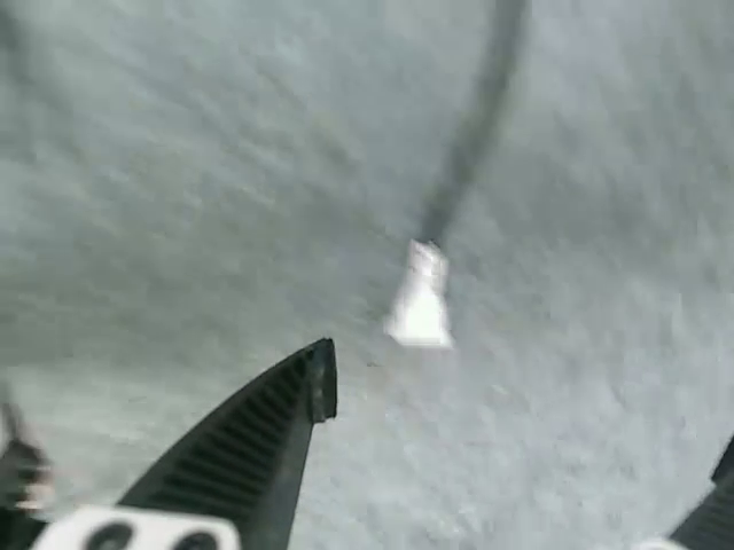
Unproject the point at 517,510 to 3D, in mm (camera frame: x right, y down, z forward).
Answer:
(91, 141, 306)

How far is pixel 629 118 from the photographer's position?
0.689ft

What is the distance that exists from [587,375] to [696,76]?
0.15m

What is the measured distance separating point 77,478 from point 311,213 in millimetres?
174

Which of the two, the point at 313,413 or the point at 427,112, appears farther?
the point at 427,112

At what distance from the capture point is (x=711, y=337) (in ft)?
0.89

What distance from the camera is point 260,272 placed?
0.713 ft

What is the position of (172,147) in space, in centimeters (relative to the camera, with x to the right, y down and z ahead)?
(-7.0, -4.5, 19.2)

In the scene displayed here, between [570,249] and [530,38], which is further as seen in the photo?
[570,249]

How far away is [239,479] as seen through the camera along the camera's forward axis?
0.09 m

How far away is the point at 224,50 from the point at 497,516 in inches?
11.13

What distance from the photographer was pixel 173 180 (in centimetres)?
19.7

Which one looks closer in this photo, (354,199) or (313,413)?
(313,413)

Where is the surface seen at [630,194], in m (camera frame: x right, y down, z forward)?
(0.115, -0.033, 0.225)

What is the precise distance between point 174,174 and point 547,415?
0.22 meters

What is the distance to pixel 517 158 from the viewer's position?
211mm

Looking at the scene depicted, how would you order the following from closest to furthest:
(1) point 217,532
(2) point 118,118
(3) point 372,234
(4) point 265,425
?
(1) point 217,532
(4) point 265,425
(2) point 118,118
(3) point 372,234

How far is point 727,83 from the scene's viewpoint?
21.1 centimetres

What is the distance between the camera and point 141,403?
0.24 meters

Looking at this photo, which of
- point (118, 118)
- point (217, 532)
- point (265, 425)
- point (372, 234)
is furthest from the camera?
point (372, 234)

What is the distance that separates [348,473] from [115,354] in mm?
131

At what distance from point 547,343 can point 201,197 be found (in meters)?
0.17

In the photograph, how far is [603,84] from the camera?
0.20 meters
